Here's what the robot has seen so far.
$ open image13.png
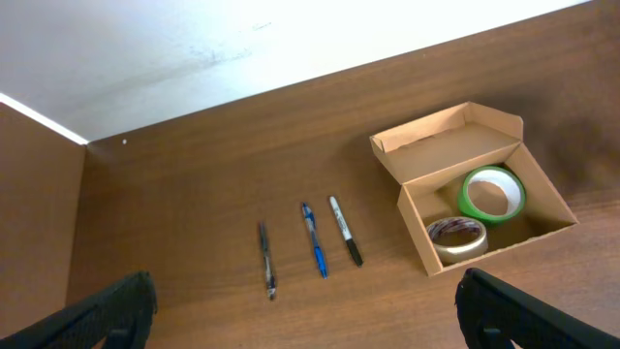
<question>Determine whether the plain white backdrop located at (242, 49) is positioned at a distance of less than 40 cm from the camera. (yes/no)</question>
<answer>No.</answer>
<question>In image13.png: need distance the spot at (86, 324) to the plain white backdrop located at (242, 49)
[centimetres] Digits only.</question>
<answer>61.9</answer>
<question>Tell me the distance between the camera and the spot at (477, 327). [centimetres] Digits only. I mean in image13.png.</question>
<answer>8.5</answer>
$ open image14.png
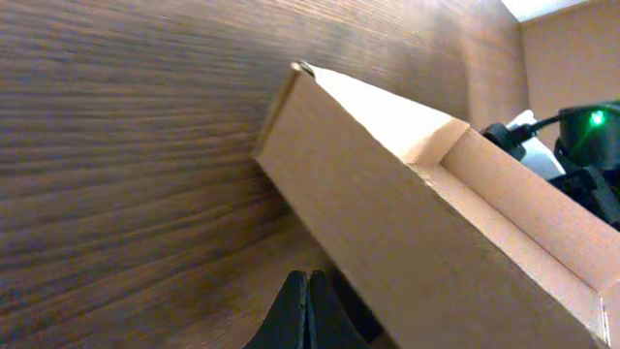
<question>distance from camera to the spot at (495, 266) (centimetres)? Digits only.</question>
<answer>7.0</answer>
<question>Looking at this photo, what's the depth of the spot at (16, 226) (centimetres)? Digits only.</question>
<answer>7.3</answer>
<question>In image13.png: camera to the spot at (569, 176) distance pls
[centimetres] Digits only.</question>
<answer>53.2</answer>
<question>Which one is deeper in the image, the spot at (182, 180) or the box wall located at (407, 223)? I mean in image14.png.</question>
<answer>spot at (182, 180)</answer>
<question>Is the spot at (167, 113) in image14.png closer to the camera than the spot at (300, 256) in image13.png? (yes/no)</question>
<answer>Yes.</answer>
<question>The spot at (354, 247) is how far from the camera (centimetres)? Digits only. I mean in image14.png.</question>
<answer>9.3</answer>
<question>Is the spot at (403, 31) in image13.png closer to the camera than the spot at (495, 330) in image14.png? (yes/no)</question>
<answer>No.</answer>
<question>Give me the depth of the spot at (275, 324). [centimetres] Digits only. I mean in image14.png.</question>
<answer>6.2</answer>
